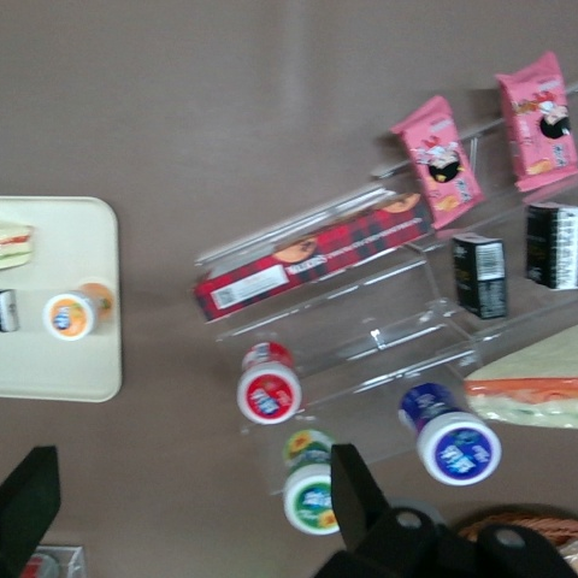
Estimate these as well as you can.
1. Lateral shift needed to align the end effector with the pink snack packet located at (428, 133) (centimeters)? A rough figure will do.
21 centimeters right
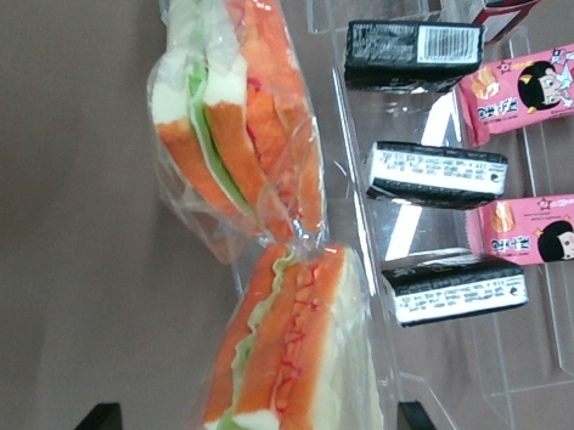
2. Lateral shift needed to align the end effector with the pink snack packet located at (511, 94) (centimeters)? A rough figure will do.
16 centimeters right
